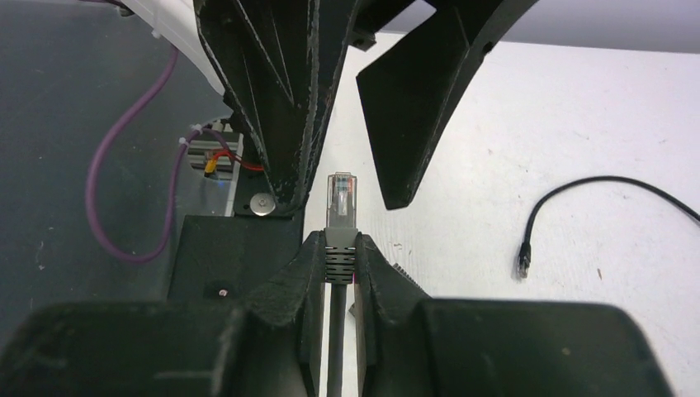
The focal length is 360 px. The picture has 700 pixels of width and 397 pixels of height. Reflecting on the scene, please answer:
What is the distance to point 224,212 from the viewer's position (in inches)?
16.29

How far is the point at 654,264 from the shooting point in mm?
422

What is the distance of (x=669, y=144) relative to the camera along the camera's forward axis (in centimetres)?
51.0

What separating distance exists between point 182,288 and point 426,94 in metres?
0.325

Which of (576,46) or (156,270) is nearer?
(156,270)

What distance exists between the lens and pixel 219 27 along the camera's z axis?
0.127 meters

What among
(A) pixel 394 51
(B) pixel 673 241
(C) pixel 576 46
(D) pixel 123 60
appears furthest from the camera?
(C) pixel 576 46

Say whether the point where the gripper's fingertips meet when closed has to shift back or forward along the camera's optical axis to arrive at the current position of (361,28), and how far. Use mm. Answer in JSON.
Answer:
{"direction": "forward", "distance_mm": 26}

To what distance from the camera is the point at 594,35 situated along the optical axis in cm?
62.1

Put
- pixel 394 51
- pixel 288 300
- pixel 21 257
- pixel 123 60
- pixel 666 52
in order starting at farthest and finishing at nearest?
1. pixel 666 52
2. pixel 123 60
3. pixel 21 257
4. pixel 394 51
5. pixel 288 300

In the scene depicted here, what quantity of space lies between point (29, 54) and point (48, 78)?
0.062 meters

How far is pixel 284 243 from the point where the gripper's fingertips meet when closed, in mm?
265

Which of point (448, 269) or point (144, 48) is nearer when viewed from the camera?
point (448, 269)

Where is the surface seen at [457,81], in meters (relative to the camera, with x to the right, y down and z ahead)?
(0.047, -0.049, 0.150)

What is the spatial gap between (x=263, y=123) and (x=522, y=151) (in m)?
0.451

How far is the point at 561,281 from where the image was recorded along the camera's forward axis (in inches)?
15.90

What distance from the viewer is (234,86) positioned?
128mm

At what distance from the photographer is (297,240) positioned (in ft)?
1.332

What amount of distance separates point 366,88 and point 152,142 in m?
0.372

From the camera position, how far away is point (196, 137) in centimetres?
45.4

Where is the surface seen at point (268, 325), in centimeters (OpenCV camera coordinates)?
(-0.9, 1.5, 4.2)

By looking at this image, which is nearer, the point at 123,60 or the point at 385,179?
the point at 385,179

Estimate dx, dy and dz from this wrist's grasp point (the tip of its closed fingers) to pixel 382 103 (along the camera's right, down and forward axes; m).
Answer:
(0.020, -0.064, 0.025)

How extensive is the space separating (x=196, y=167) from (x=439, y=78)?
36.3cm

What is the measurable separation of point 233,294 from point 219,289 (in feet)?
0.052

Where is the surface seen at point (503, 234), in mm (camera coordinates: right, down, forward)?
(187, 44, 427)

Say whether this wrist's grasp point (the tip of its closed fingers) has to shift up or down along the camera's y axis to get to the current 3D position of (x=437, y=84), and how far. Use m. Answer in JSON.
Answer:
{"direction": "up", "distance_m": 0.067}
